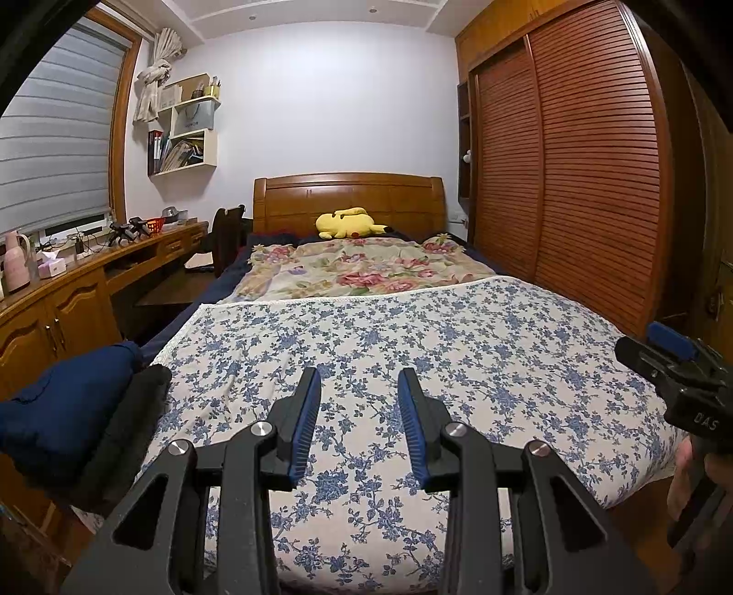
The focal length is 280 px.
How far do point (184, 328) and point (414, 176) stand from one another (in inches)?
74.10

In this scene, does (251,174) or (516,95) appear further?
(251,174)

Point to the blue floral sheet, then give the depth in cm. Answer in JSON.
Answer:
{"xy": [412, 348], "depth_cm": 70.6}

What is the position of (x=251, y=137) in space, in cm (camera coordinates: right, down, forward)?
(-80.5, -130.4, 173.9)

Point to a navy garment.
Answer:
[64,412]

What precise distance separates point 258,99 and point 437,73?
4.748 ft

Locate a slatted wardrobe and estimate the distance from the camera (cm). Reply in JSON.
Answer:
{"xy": [573, 174], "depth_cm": 79.3}

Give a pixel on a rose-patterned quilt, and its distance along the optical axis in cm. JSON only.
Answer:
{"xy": [362, 270], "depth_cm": 137.0}

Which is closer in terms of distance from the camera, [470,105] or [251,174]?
[470,105]

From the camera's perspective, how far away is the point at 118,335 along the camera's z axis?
0.942 m

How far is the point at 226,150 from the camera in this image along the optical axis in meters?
1.750

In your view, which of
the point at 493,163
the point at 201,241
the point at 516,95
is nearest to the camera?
the point at 516,95

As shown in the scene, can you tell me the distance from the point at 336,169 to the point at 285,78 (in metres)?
0.902

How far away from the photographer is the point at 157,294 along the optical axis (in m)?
1.282

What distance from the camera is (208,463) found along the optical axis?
66 millimetres

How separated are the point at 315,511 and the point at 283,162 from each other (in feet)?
7.006

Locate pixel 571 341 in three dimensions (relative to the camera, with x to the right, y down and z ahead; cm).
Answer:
(60.6, 8.9, 63.8)

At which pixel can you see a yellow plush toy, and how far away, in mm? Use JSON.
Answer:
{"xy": [351, 224], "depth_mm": 1812}

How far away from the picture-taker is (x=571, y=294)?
91.9 centimetres

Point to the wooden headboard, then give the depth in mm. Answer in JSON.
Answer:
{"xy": [348, 197], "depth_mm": 1934}

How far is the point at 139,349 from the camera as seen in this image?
1.413 ft

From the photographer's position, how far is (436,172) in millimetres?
1995

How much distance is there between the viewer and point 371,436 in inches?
17.28
